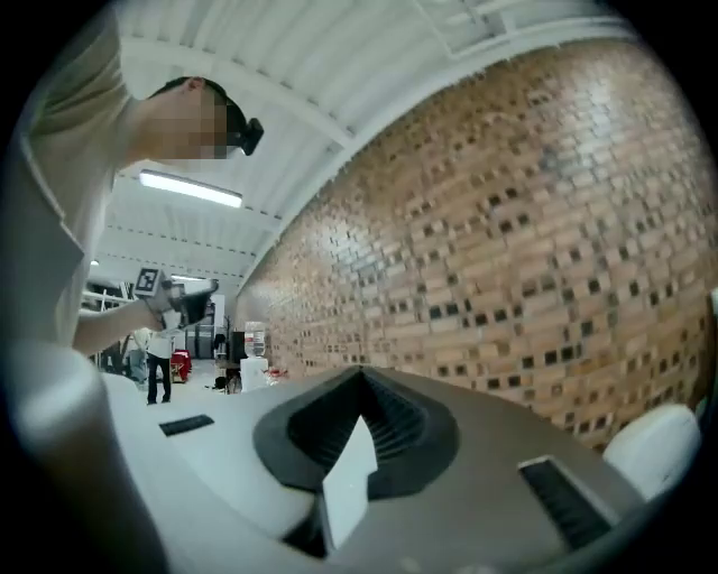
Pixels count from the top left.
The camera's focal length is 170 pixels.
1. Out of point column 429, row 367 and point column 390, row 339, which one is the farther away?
point column 390, row 339
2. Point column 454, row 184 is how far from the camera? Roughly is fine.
25 inches
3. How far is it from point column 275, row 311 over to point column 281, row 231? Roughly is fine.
44 inches
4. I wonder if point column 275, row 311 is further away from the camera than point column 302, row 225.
yep
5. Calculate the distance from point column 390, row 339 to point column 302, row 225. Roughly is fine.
58 inches
